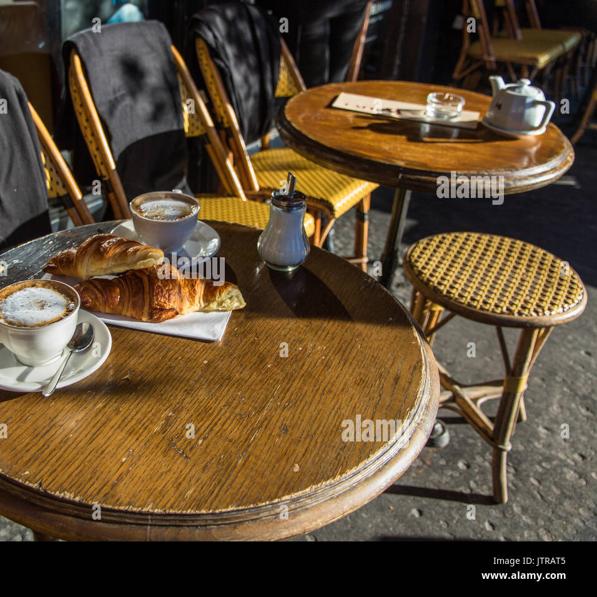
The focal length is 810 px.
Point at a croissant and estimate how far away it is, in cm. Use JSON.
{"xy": [158, 294], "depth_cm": 92.5}
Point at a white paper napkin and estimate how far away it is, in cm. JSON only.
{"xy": [168, 327], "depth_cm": 92.6}
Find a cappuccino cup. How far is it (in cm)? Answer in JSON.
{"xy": [29, 319], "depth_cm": 80.6}
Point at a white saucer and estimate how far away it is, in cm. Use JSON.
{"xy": [34, 378], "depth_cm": 83.3}
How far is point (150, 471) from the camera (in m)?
0.76
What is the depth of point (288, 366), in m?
0.88
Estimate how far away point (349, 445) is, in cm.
78.9
